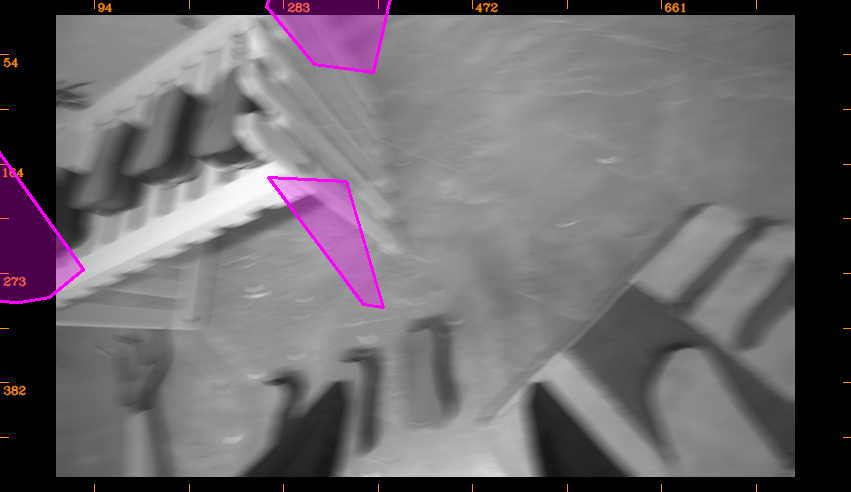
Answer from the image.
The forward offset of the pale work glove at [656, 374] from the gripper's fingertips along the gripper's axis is 6.3 cm.
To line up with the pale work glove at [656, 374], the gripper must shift right.
